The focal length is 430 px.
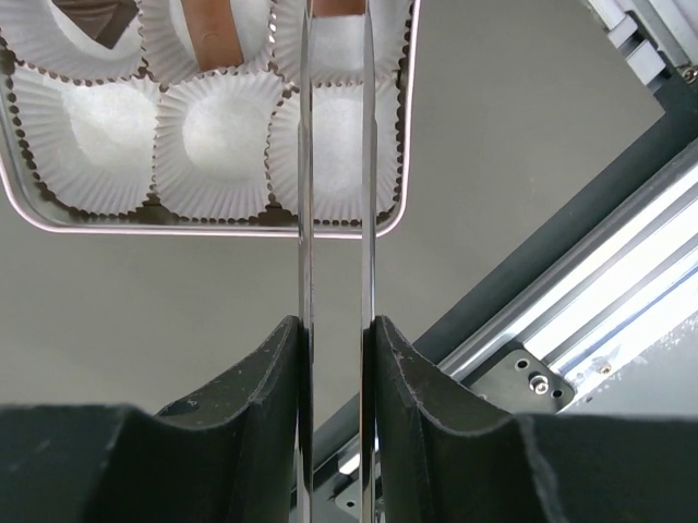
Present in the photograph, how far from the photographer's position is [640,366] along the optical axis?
0.307 metres

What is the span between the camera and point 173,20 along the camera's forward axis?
200mm

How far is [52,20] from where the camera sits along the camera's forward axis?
0.202 m

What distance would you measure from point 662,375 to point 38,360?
446mm

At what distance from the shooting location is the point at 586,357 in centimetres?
30.4

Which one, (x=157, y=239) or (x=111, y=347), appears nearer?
(x=157, y=239)

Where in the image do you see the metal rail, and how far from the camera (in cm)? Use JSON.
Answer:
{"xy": [566, 284], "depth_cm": 28.5}

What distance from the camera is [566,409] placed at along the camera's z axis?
0.318m

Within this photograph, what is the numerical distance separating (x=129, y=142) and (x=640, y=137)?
0.300m

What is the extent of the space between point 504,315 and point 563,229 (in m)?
0.070

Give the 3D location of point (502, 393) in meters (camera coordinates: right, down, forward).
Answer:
(0.112, 0.094, 0.309)

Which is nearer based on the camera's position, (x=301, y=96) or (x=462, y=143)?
(x=301, y=96)

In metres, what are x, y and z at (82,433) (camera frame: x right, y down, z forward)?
(-0.020, 0.013, 0.032)

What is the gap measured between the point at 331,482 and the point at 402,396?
309 millimetres

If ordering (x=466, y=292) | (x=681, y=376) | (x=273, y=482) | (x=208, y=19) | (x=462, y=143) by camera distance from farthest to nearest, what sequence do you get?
(x=681, y=376), (x=466, y=292), (x=462, y=143), (x=208, y=19), (x=273, y=482)

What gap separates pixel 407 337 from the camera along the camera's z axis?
0.296 m

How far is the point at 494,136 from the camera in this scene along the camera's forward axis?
243mm

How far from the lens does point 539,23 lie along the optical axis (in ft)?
0.724
